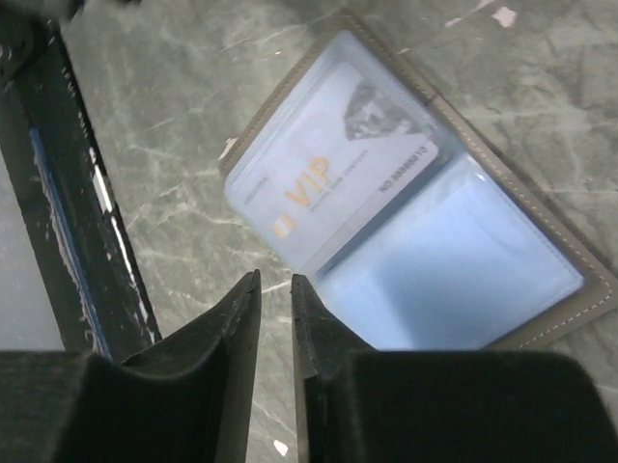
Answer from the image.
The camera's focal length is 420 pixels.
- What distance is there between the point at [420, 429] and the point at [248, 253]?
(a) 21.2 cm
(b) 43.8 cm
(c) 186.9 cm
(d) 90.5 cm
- (a) 21.2 cm
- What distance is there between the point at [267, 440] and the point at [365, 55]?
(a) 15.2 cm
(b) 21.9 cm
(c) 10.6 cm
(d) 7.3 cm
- (b) 21.9 cm
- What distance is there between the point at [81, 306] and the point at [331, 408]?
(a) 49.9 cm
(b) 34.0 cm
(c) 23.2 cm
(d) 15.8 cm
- (b) 34.0 cm
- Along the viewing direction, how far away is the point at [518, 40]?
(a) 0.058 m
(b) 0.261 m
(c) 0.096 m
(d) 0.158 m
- (d) 0.158 m
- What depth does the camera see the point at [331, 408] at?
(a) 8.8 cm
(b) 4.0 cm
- (b) 4.0 cm
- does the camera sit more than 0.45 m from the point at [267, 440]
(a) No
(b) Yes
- (a) No
